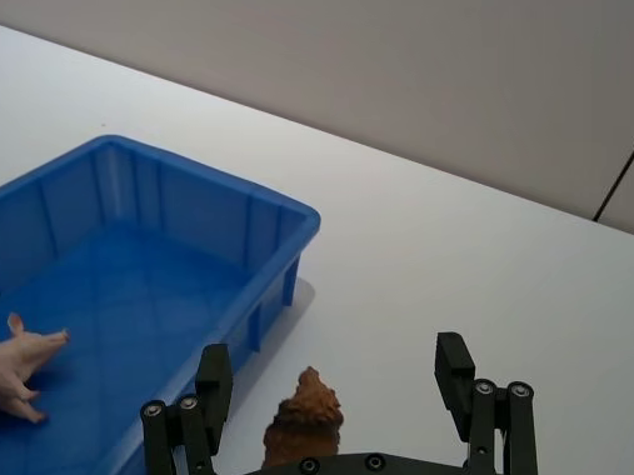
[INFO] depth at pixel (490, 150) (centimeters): 51
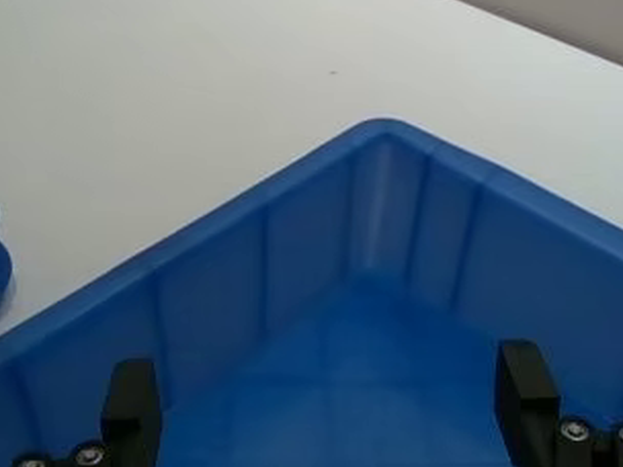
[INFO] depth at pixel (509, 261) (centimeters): 29
